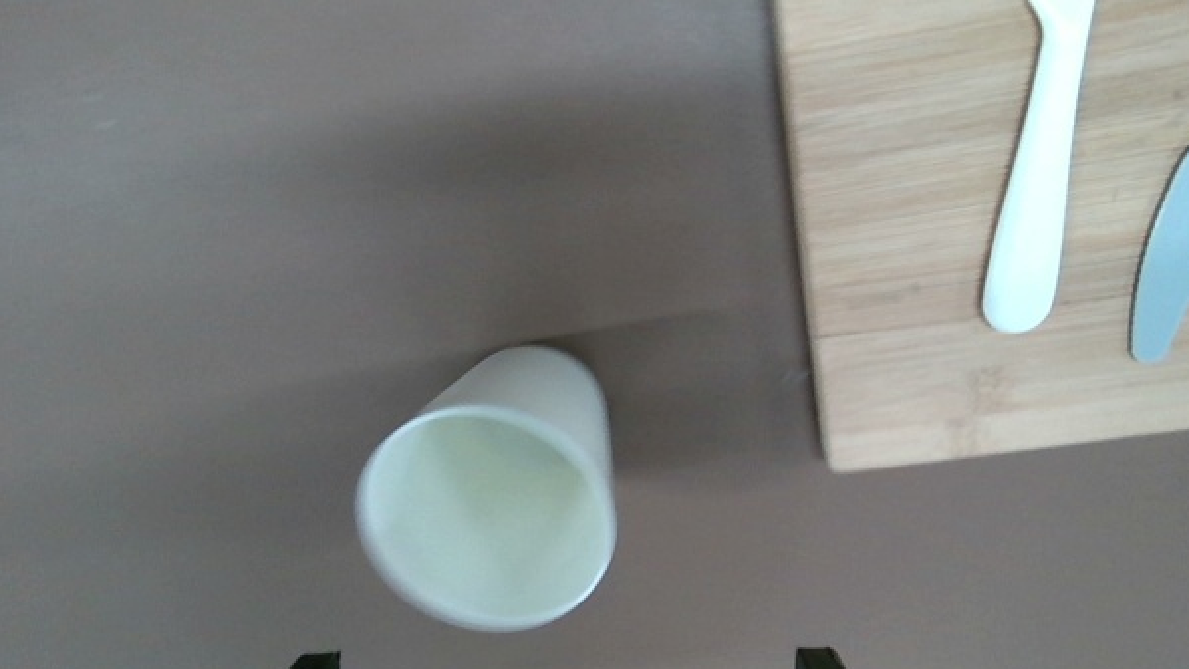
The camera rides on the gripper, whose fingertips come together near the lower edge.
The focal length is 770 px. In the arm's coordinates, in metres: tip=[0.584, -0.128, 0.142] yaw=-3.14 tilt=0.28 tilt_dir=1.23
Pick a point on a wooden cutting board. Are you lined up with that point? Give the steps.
Wooden cutting board: at (908, 30)
Spot straight below the gripper: (603, 495)
Gap right in the picture ≈ 0.089 m
Gap up in the picture ≈ 0.130 m
Picture right, in the arm's axes = (cos(yaw), sin(yaw)) = (cos(-3.14), sin(-3.14)) = (-1.000, -0.002)
Picture up, in the arm's axes = (-sin(yaw), cos(yaw)) = (0.002, -1.000)
Move = gap right × picture right + gap up × picture up = 0.089 × (-1.000, -0.002) + 0.130 × (0.002, -1.000) = (-0.089, -0.130) m
Target = tip + move = (0.584, -0.128) + (-0.089, -0.130) = (0.495, -0.258) m
Distance to move = √((-0.089)² + (-0.130)²) = 0.158 m
Lined up (within 0.02 m)? 0.158 ≥ 0.02, so no
